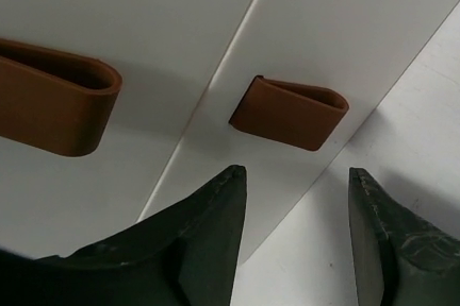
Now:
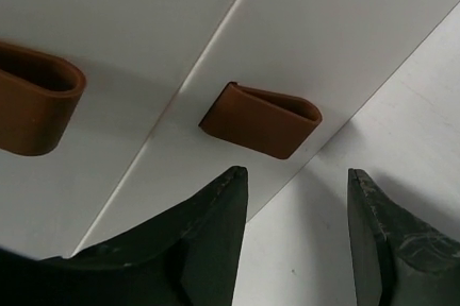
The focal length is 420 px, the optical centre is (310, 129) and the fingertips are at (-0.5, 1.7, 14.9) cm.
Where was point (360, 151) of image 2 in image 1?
[388, 138]
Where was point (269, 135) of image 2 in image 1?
[298, 127]
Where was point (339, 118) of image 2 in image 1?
[365, 106]
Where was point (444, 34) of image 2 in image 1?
out of view
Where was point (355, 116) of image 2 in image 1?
[381, 103]
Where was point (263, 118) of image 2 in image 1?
[292, 110]
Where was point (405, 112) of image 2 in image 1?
[431, 94]
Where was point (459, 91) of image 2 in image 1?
out of view
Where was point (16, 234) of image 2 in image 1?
[59, 239]
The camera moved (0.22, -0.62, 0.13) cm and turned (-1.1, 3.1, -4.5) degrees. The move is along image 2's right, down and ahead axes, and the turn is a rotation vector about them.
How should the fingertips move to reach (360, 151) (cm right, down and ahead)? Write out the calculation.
In image 1: (388, 138)
Lens distortion: small
With the camera's turn undone = (388, 138) rotated by (1.1, -3.1, 4.5) degrees = (364, 135)
Parallax in y = 135 − 151 = -16 px
Pixels from centre = 135 − 129 = 6 px
Depth = (focal length × move down − pixels from centre × move ahead) / parallax = (420 × (-0.62) − 6 × 0.13) / (-16) = (-260.4 − 0.78) / (-16) = -261.18 / (-16) = 16.3 cm
Right of the camera = (x − centre x) × depth / focal length = (360 − 310) × 16.3 / 420 = 1.9 cm
Down from the camera = (y − centre y) × depth / focal length = (151 − 129) × 16.3 / 420 = 0.9 cm
From the fingertips = (right, down, depth) − fingertips = (1.9, 0.9, 16.3) − (-0.5, 1.7, 14.9) = (2.4, -0.8, 1.4) cm
If I closed now, would that point be between the fingertips? no
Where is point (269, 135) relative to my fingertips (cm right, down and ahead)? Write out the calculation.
In image 1: (298, 127)
Lens distortion: small
With the camera's turn undone = (298, 127) rotated by (1.1, -3.1, 4.5) degrees = (276, 117)
Parallax in y = 117 − 135 = -18 px
Pixels from centre = 117 − 129 = -12 px
Depth = (focal length × move down − pixels from centre × move ahead) / parallax = (420 × (-0.62) − (-12) × 0.13) / (-18) = (-260.4 − (-1.56)) / (-18) = -258.84 / (-18) = 14.4 cm
Right of the camera = (x − centre x) × depth / focal length = (269 − 310) × 14.4 / 420 = -1.4 cm
Down from the camera = (y − centre y) × depth / focal length = (135 − 129) × 14.4 / 420 = 0.2 cm
From the fingertips = (right, down, depth) − fingertips = (-1.4, 0.2, 14.4) − (-0.5, 1.7, 14.9) = (-0.9, -1.5, -0.5) cm
If I closed now, would that point be between the fingertips? maybe
